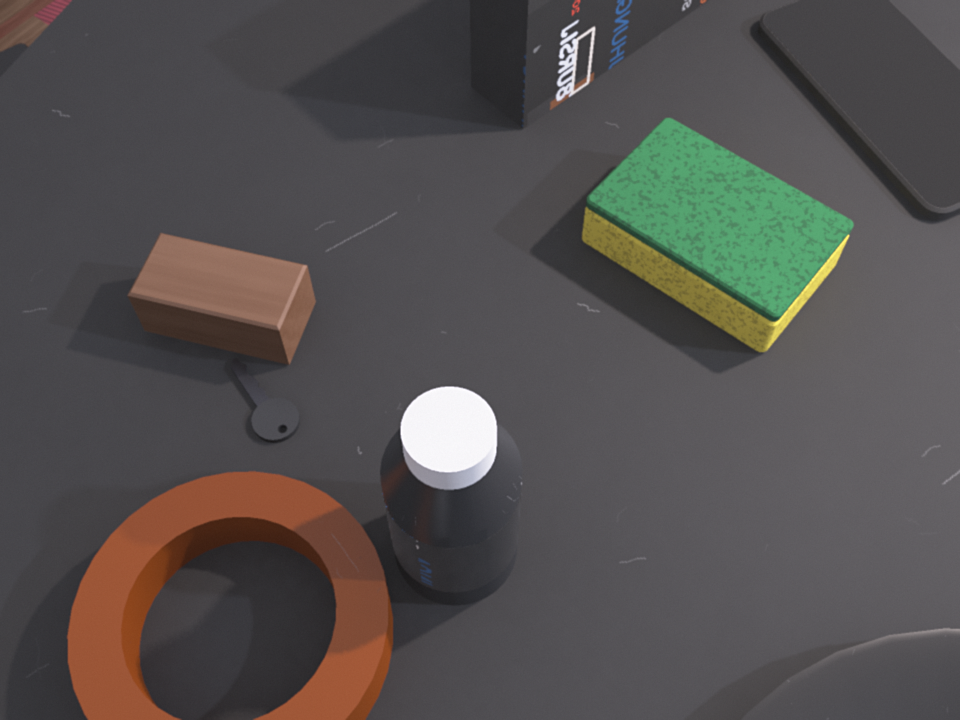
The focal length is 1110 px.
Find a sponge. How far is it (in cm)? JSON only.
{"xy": [715, 232], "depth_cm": 47.2}
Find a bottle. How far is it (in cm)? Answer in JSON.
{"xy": [452, 497], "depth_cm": 35.3}
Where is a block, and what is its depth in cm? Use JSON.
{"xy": [223, 298], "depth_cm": 45.7}
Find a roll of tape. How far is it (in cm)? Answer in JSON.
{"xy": [203, 529], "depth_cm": 41.6}
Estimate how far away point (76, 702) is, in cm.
40.2
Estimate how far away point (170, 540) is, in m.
0.408
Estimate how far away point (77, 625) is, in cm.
39.2
